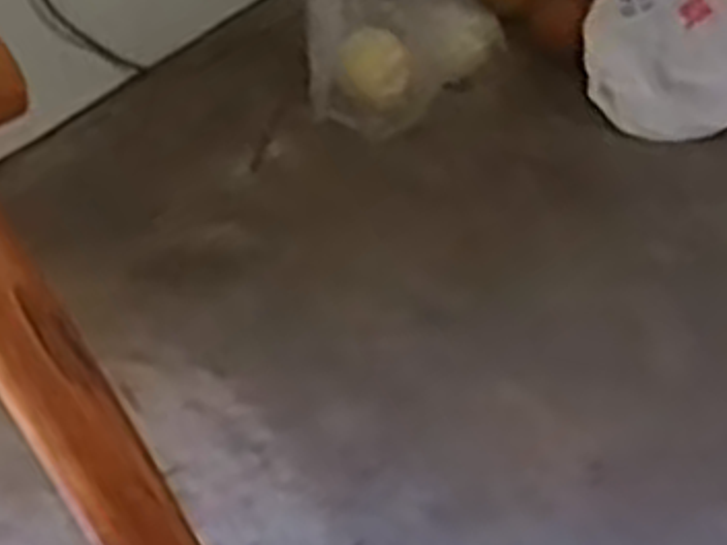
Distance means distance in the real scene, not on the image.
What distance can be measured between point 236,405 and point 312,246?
252 millimetres

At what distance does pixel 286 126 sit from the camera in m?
1.744

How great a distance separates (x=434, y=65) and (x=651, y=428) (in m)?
0.616

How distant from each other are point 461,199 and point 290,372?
12.83 inches

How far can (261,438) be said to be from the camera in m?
1.368

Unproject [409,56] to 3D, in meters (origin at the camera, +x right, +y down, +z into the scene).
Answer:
(0.060, -0.268, 1.771)

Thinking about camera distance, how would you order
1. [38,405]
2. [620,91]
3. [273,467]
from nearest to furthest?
[38,405] < [273,467] < [620,91]

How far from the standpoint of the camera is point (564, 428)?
1.371m

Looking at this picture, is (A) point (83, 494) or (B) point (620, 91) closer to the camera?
(A) point (83, 494)

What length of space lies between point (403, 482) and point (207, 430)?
0.664 ft

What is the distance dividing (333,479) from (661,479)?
31.4 cm

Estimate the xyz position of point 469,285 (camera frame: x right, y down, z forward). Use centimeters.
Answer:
(11.5, 1.5, 150.6)

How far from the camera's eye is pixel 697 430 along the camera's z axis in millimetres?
1365

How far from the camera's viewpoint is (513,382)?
140.6 centimetres

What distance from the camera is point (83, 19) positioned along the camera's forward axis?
1.776 m

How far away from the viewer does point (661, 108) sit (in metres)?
1.784

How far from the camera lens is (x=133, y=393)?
4.562ft

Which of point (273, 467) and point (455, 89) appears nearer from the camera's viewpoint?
point (273, 467)

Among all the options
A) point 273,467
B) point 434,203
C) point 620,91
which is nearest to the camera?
point 273,467

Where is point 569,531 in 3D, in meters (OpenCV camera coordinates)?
(0.189, 0.238, 1.276)

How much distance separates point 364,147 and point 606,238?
31.0cm

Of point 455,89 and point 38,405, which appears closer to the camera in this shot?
point 38,405

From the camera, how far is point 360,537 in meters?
1.264
